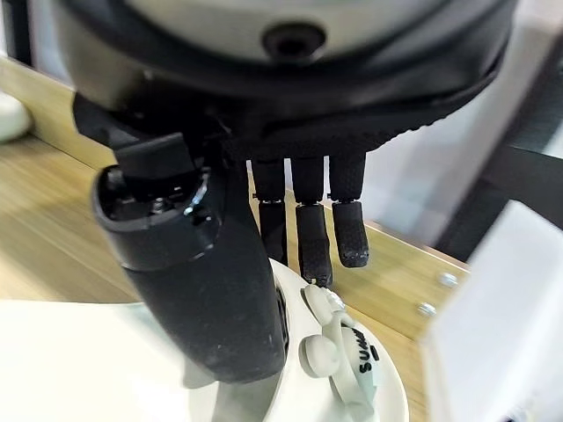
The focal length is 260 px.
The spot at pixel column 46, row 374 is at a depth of 5 in.
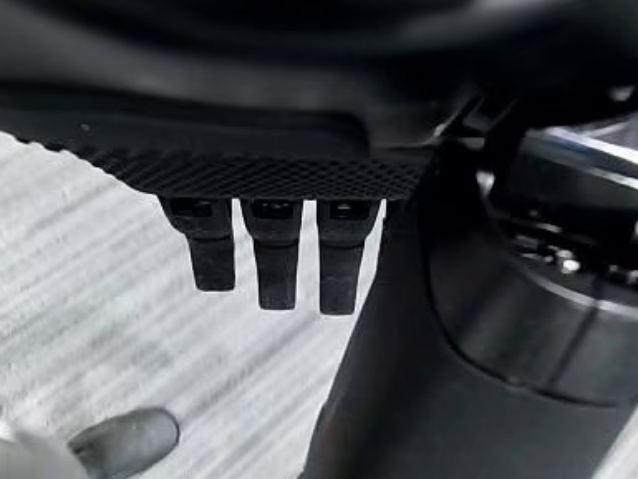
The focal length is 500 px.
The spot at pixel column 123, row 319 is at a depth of 22 in.
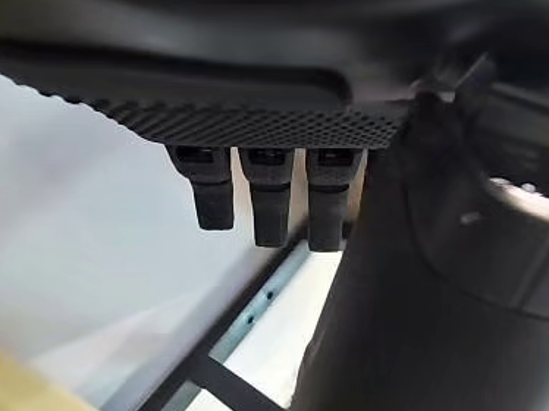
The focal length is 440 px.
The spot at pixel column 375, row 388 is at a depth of 2 in.
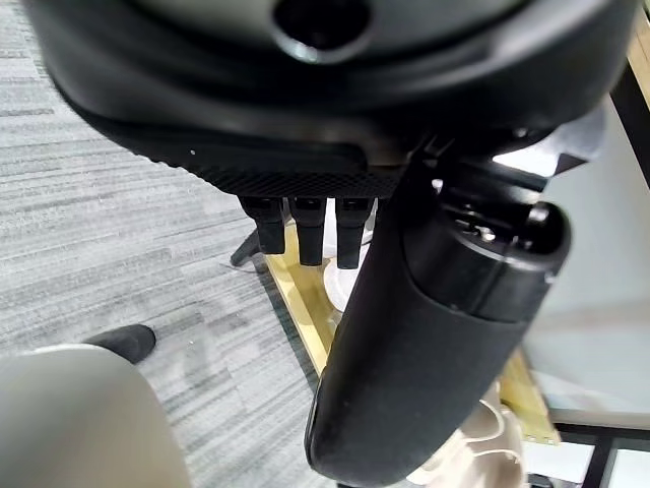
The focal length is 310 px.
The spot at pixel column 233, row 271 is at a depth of 25 in.
